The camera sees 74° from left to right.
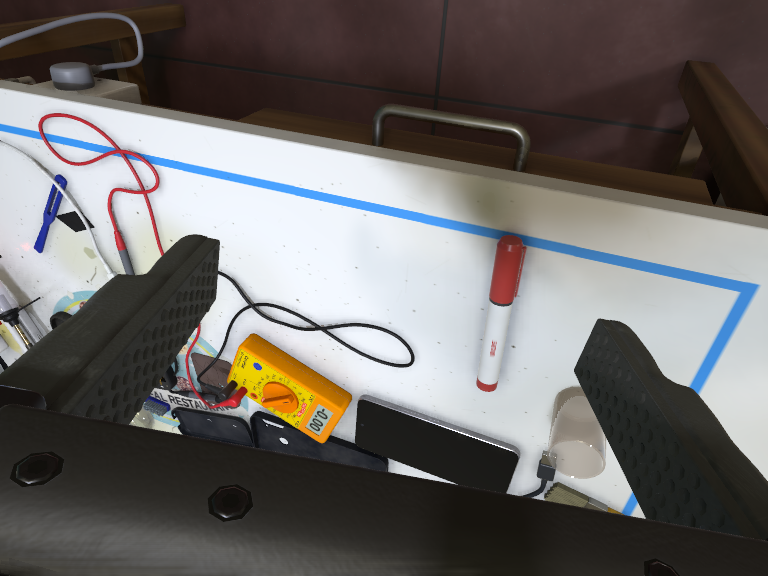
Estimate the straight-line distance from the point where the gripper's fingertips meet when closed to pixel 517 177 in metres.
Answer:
0.222

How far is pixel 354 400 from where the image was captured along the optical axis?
1.664 feet

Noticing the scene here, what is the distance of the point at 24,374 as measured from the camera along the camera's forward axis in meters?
0.083

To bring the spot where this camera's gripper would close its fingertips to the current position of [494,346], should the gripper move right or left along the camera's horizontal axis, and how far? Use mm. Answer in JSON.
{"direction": "right", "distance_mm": 77}

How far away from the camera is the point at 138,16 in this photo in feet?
3.478

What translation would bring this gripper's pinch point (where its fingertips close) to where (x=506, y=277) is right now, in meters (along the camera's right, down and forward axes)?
(0.078, -0.013, 0.201)

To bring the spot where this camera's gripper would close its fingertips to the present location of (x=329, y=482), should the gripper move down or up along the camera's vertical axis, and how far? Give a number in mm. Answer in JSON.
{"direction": "down", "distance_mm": 17}

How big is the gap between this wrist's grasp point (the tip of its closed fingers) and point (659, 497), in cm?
7.8

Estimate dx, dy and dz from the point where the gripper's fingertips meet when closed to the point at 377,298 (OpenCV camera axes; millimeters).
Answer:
(-12, 3, 276)

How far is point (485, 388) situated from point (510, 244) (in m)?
0.132

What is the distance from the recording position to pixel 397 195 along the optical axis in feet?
1.217

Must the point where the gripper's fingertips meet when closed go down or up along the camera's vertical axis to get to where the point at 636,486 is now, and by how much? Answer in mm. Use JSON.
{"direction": "down", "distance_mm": 39}

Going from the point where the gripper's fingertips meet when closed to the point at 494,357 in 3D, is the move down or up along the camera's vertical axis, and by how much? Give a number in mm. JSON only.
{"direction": "down", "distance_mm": 48}

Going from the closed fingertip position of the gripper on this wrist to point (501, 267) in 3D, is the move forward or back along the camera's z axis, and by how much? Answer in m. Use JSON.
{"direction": "forward", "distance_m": 0.198}

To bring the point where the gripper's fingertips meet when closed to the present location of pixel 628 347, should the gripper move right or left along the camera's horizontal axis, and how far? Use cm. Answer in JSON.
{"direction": "right", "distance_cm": 5.9}

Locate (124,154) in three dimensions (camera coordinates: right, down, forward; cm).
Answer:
(-22.5, -11.6, 44.5)

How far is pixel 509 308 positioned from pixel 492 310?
0.012 meters

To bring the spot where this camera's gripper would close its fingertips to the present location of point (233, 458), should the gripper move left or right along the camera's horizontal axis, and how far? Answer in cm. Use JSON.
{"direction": "left", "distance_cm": 2.5}

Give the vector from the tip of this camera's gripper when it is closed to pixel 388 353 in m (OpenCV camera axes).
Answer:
(-0.002, 0.052, 0.304)
